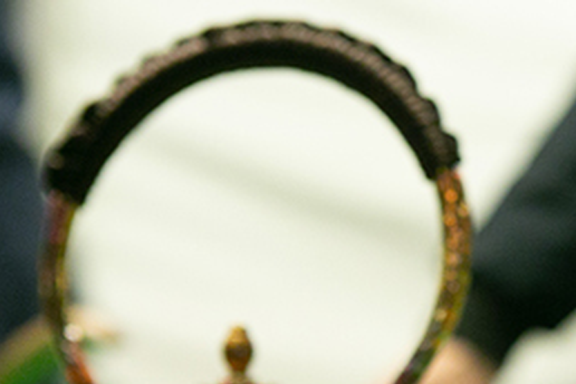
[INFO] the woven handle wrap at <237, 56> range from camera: 65.1cm
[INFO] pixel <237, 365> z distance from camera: 65.9cm
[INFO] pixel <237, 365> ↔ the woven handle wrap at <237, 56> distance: 10.8cm
